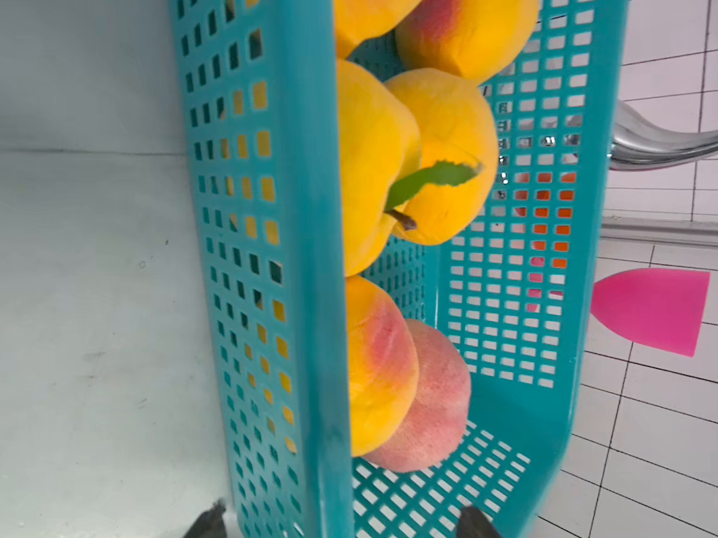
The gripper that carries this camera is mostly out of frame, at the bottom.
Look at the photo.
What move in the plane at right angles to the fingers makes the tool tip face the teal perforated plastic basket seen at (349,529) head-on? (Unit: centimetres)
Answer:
0.5 centimetres to the right, 1.5 centimetres down.
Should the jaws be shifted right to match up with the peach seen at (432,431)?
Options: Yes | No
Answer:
Yes
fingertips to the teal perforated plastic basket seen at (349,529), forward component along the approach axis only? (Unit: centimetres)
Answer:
0.9 centimetres.
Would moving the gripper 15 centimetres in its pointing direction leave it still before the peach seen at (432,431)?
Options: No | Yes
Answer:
No
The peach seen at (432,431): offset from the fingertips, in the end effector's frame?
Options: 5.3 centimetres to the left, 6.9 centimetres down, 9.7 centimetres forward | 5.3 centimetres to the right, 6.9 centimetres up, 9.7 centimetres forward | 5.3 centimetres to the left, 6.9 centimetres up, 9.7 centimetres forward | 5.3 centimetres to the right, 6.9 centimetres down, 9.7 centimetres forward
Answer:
5.3 centimetres to the right, 6.9 centimetres down, 9.7 centimetres forward
